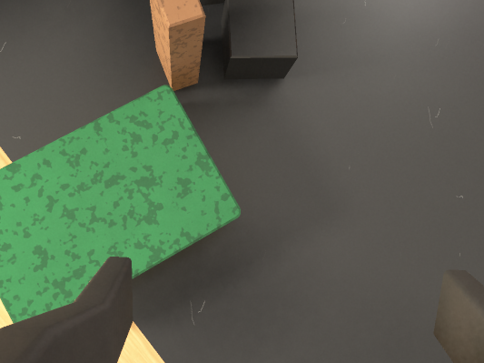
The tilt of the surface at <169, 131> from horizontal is 0 degrees.
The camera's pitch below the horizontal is 80 degrees.
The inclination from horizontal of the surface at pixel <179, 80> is 90 degrees.
